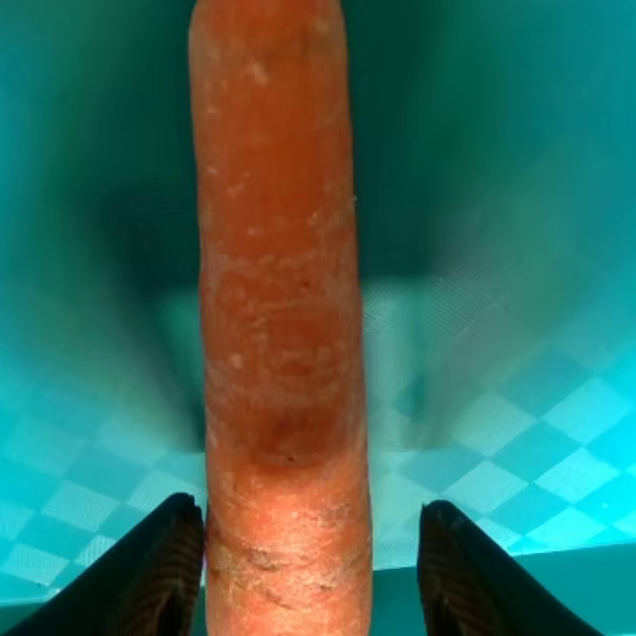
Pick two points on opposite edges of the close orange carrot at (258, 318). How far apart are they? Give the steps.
True size ≈ 2.2 cm
Edges: (201, 320), (360, 315)
Apparent size = √((360 - 201)² + (320 - 315)²) = 159 px
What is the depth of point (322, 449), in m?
0.082
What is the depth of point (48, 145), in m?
0.072
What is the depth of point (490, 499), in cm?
11.3
